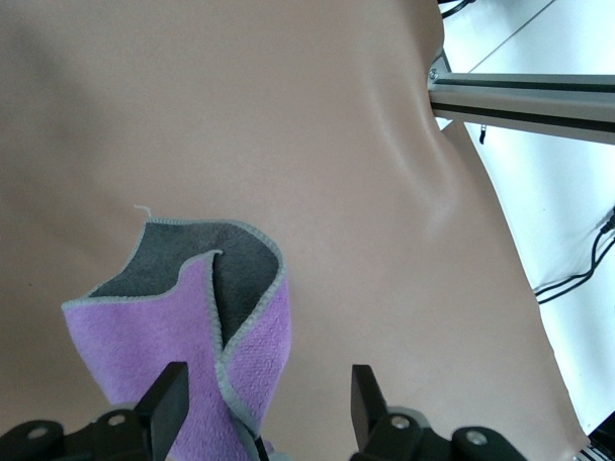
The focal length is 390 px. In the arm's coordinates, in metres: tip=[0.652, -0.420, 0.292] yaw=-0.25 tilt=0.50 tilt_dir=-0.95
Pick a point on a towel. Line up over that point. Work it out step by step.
Towel: at (180, 334)
Going straight down, the gripper lands at: (269, 395)
Gap right in the image ≈ -0.029 m
Gap up in the image ≈ 0.013 m
Image right, in the arm's axes = (cos(yaw), sin(yaw)) = (cos(-0.25), sin(-0.25)) = (0.969, -0.247)
Image up, in the arm's axes = (-sin(yaw), cos(yaw)) = (0.247, 0.969)
Move = gap right × image right + gap up × image up = -0.029 × (0.969, -0.247) + 0.013 × (0.247, 0.969) = (-0.025, 0.020) m
New position = tip + move = (0.652, -0.420) + (-0.025, 0.020) = (0.627, -0.400) m
Distance to move = √((-0.025)² + 0.020²) = 0.032 m
Already lined up (within 0.02 m)? 0.032 ≥ 0.02, so no
